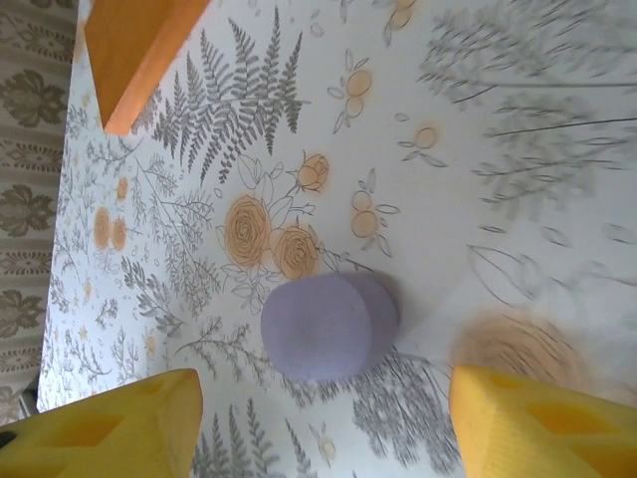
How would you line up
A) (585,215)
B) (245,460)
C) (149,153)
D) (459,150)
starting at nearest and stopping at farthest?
1. (585,215)
2. (459,150)
3. (245,460)
4. (149,153)

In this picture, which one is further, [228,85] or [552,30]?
[228,85]

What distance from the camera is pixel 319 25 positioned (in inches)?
7.28

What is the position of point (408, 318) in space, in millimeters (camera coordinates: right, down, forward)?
(34, 31, 151)

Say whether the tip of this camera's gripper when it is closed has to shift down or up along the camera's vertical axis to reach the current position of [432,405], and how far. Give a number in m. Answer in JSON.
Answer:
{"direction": "down", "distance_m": 0.026}

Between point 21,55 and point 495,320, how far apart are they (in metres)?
0.59

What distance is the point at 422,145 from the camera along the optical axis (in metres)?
0.15

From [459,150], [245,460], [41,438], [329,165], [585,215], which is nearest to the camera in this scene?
[41,438]

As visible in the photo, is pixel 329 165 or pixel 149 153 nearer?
pixel 329 165

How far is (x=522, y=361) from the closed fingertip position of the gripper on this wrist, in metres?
0.07

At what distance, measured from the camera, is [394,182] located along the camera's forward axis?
0.16 meters

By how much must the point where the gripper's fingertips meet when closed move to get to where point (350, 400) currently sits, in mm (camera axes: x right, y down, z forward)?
(12, 35, 75)

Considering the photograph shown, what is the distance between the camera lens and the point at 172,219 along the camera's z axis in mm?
273

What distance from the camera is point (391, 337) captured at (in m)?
0.15

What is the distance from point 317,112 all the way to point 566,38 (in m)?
0.10

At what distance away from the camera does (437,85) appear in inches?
5.71

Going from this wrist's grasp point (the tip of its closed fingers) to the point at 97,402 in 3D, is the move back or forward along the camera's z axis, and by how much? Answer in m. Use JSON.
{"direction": "back", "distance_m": 0.019}

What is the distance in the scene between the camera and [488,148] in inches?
5.21

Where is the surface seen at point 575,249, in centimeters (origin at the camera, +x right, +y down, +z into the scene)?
(7.6, 0.3, 11.5)

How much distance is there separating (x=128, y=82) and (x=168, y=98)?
0.03 m

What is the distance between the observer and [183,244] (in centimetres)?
26.2

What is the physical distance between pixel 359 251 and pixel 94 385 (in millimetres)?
336

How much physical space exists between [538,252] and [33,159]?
58.5 centimetres

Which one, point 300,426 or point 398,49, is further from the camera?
point 300,426

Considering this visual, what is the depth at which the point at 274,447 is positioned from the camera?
0.20 m

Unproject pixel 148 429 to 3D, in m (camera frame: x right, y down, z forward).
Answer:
(-0.030, 0.034, 0.068)

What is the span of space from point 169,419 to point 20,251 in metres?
0.57
